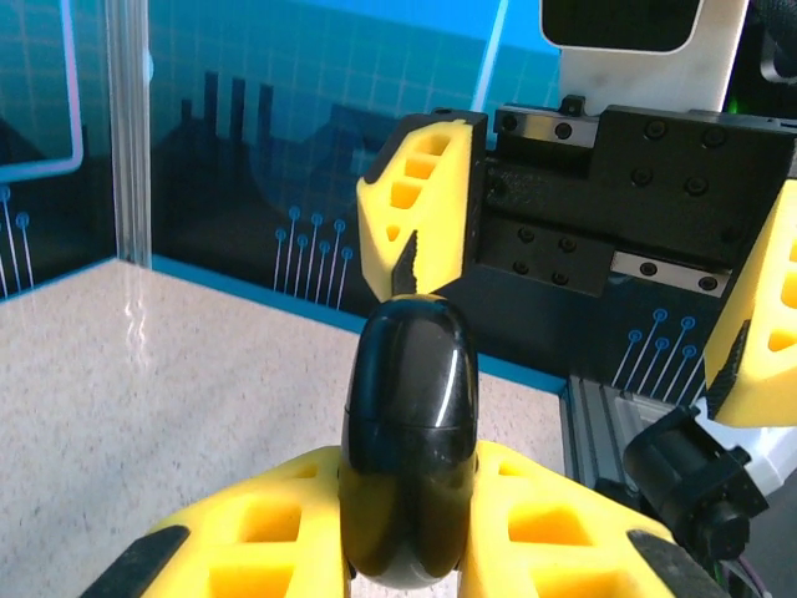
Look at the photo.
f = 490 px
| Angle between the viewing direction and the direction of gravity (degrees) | 65° |
